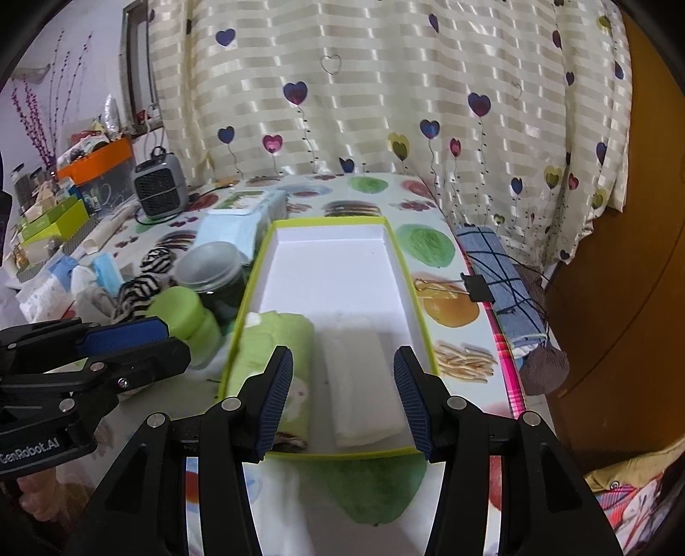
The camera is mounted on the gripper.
is the point at (258, 400) further away than 20 centimeters from cam
(yes/no)
no
Kindly provide the distance between the point at (270, 394) and the point at (128, 296).
around 25.2 centimeters
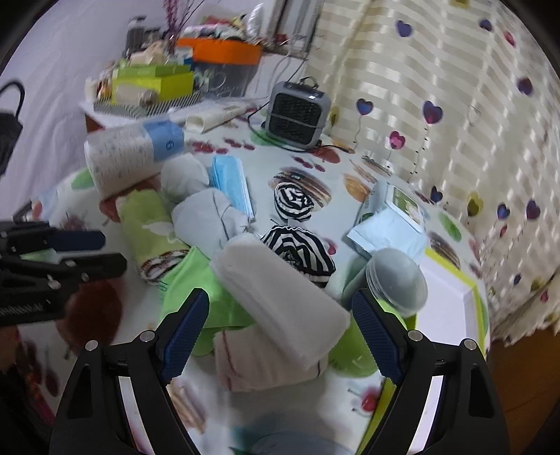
is the point at (146, 272) further away than 35 centimeters from cam
(yes/no)
no
Kindly provide the distance between the point at (162, 385) and the point at (389, 67).
around 65.1 centimeters
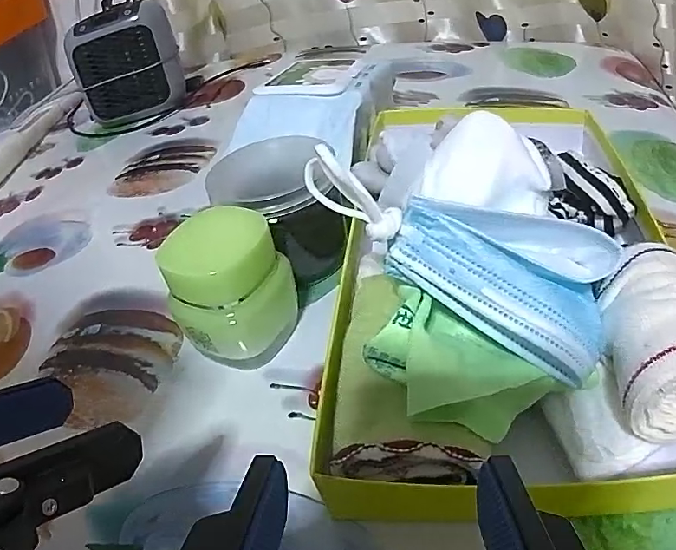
is the point at (169, 501) further away than 40 centimeters from cam
(yes/no)
no
Kindly provide the distance between the point at (216, 205) and the point at (482, 172).
around 13.1 centimeters
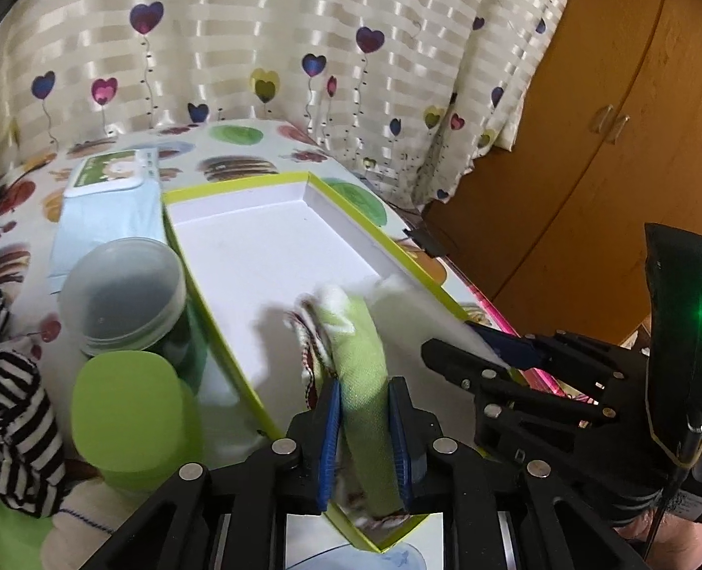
is the point at (110, 278) further away than 21 centimeters from cam
(yes/no)
no
Kindly provide the distance between the point at (110, 278) and the point at (157, 446).
around 8.6 centimeters
